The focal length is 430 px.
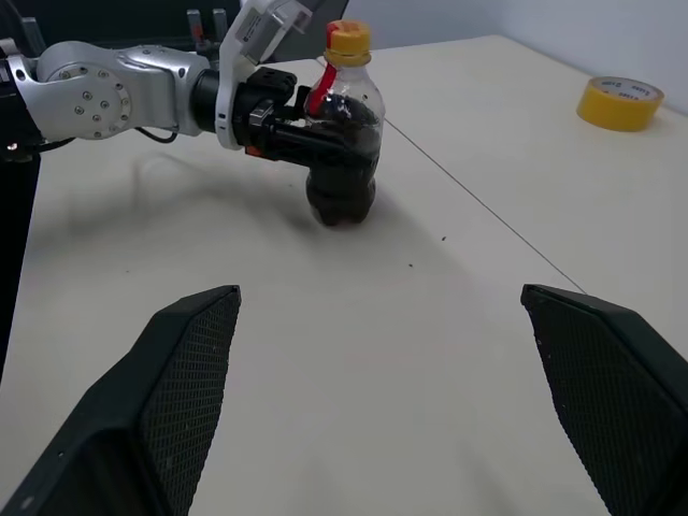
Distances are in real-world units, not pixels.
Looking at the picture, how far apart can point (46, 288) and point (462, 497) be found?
31.9cm

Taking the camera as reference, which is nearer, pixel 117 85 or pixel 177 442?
pixel 177 442

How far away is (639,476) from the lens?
0.209 feet

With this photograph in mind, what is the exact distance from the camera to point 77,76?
11.77 inches

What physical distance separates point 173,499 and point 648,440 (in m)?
0.072

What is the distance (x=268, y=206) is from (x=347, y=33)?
6.48 inches

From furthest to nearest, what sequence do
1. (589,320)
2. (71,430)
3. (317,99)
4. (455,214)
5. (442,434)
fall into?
(455,214)
(317,99)
(442,434)
(589,320)
(71,430)

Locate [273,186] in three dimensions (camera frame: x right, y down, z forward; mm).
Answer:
(-67, -70, 419)

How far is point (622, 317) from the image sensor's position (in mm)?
74

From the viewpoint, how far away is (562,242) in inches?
14.38

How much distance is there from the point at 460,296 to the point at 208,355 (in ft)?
0.868

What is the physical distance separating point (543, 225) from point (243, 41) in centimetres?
29.6

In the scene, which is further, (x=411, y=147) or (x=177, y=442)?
(x=411, y=147)

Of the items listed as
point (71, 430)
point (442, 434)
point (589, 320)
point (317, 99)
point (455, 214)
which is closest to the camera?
point (71, 430)

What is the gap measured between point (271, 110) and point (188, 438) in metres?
0.284

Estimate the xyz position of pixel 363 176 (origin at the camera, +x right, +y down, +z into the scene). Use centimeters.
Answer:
(1.8, -6.5, 34.1)

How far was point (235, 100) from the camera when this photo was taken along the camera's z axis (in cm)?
32.0

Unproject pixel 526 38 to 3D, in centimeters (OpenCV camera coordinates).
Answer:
(34.2, -40.7, 77.5)

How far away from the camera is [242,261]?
33.9 centimetres

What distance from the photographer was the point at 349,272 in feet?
1.093

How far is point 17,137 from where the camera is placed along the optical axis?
0.982 feet

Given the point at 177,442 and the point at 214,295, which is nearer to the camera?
the point at 177,442

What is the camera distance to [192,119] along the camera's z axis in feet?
1.126
